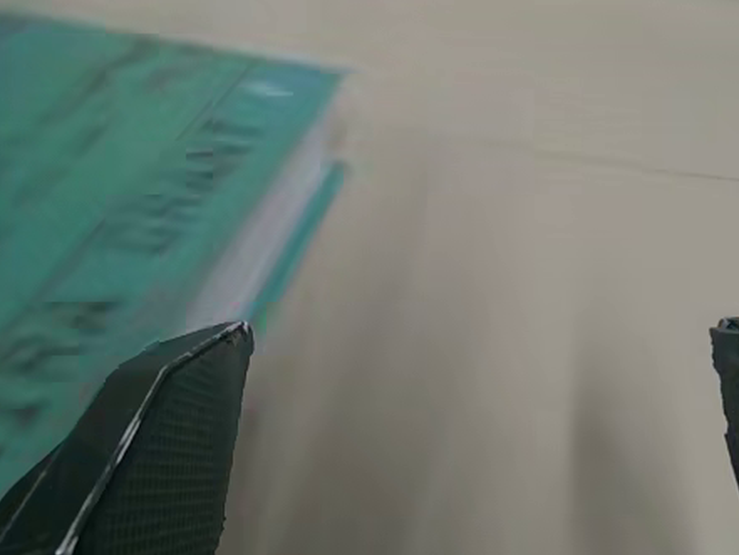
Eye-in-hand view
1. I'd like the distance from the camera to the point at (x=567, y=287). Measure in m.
0.183 meters
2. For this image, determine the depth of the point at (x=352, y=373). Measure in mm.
161 millimeters
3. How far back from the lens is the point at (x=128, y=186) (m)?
0.172 meters
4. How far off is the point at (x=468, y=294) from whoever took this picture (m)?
0.182 meters
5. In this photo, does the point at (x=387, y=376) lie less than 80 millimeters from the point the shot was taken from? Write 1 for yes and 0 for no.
0
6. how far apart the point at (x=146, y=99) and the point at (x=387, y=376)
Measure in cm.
11.1 centimeters
